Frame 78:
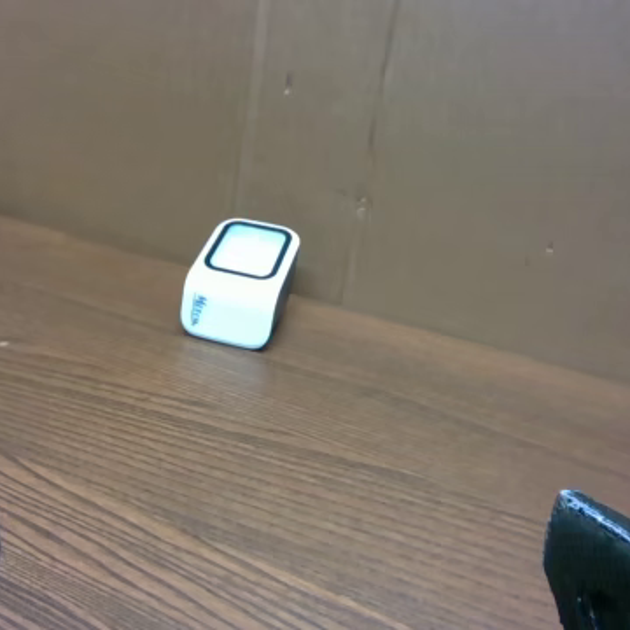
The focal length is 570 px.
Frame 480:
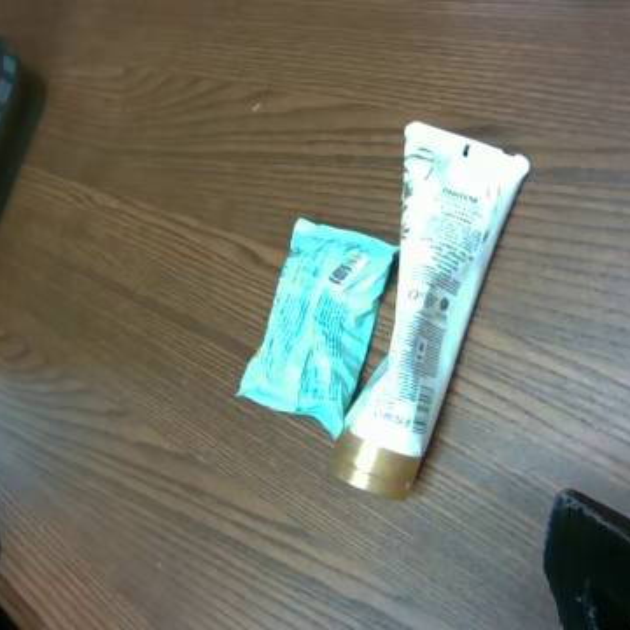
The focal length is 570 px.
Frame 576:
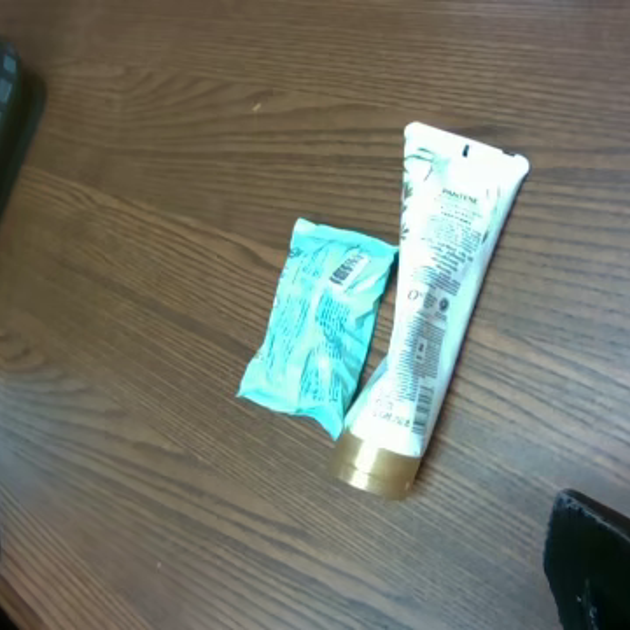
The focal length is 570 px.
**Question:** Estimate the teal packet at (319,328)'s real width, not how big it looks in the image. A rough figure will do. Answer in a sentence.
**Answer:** The teal packet at (319,328) has a width of 7 centimetres.

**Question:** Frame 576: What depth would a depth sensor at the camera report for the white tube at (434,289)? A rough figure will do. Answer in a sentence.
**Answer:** Judging by eye, the white tube at (434,289) is 31 centimetres from the camera.

